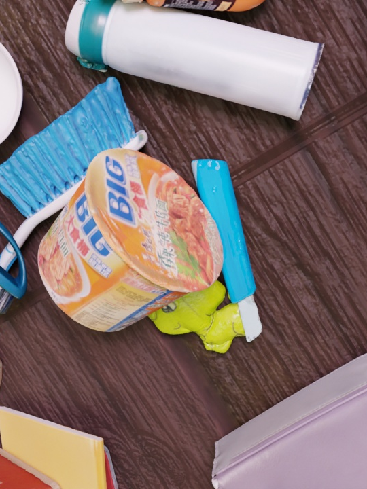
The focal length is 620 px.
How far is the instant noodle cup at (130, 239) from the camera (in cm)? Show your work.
Edges: (40, 277), (200, 199)
True size ≈ 16.4 cm
Size in the image = sqrt((200 - 40)^2 + (277 - 199)^2) = 178 px
Distance = focal length * true size / size in the image = 620 * 16.4 / 178 = 57.1 cm
